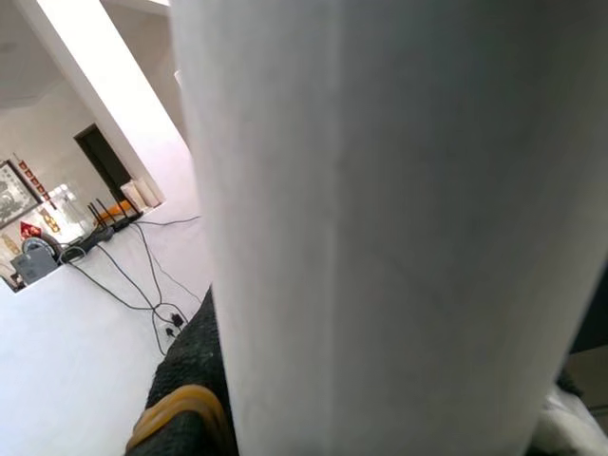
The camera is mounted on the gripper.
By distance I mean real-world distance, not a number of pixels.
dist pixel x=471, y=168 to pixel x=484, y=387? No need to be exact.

0.03 m

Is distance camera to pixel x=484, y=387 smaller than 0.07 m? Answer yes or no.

Yes

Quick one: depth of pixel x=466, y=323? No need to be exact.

0.05 m

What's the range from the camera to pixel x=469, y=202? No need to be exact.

0.04 m

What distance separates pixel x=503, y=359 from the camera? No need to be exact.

0.05 m

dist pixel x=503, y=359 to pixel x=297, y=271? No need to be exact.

0.03 m

